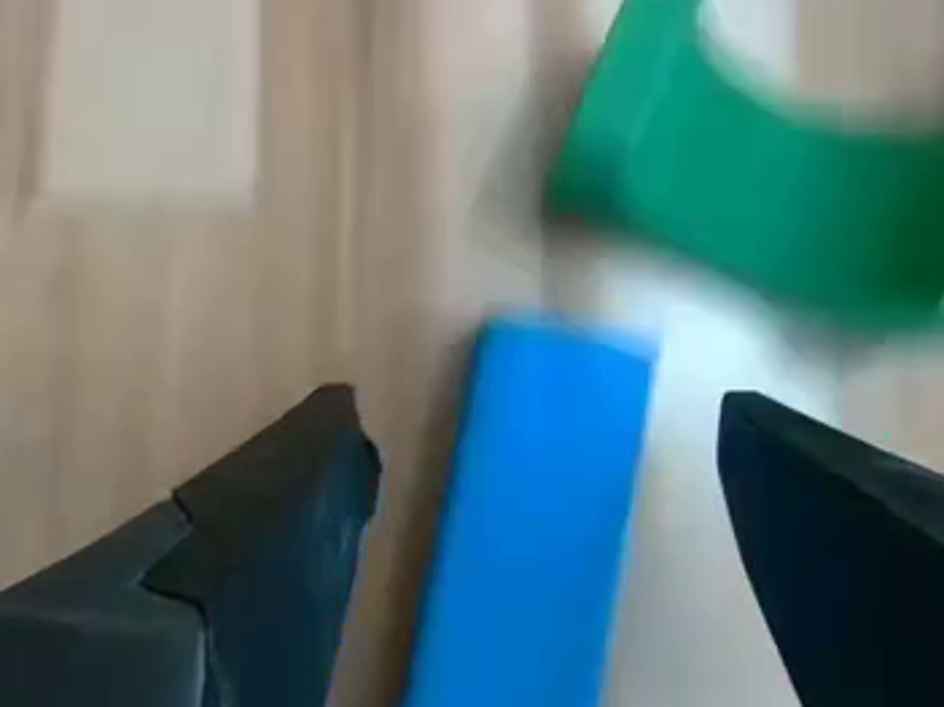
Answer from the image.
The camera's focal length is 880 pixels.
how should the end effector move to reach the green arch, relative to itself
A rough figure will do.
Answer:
right 36 mm, then up 22 mm, then forward 27 mm
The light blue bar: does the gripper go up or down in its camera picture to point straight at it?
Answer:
down
